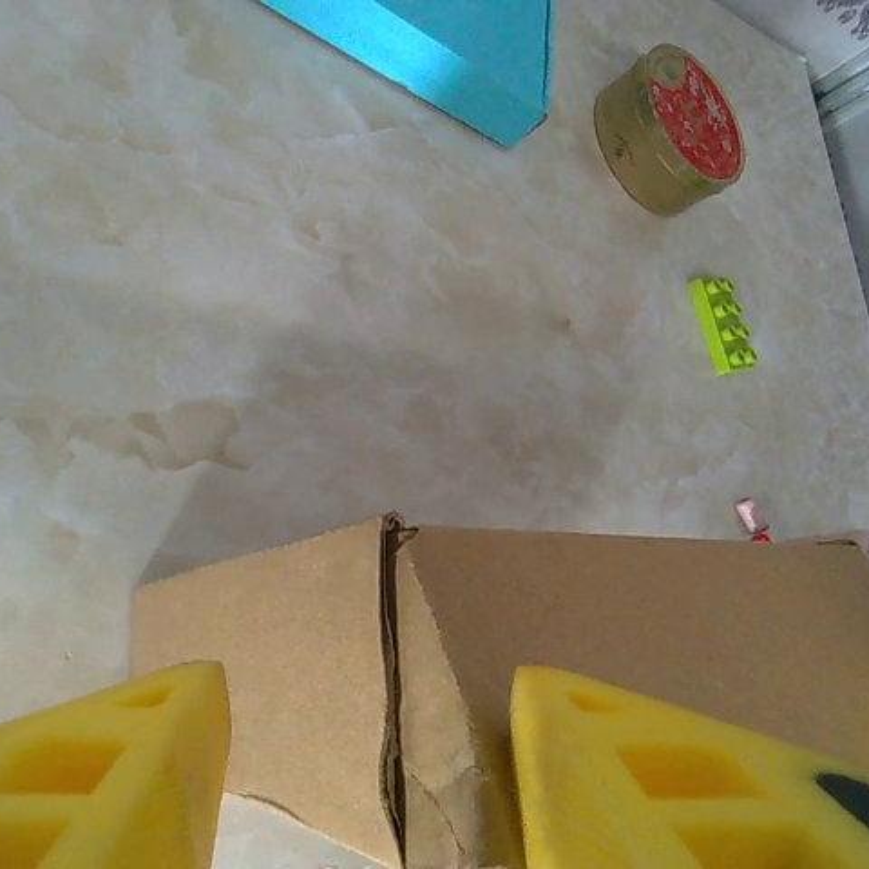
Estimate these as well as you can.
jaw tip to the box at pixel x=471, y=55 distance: 34 centimetres
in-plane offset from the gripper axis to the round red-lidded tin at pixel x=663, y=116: right 17 centimetres / up 6 centimetres
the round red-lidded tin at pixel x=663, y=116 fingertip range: 43 centimetres
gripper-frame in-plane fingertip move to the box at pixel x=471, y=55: right 5 centimetres / up 9 centimetres
